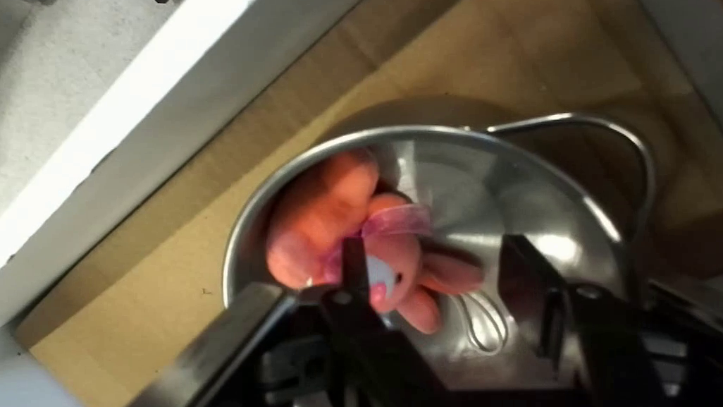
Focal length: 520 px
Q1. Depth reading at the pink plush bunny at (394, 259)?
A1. Approximately 177 millimeters.

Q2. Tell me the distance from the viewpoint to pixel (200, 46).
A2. Approximately 118 millimeters.

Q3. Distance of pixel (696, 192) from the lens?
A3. Approximately 165 millimeters.

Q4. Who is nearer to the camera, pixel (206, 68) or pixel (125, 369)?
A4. Pixel (206, 68).

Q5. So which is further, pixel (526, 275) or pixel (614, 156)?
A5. Pixel (614, 156).

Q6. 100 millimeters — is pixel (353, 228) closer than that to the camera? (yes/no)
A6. No.

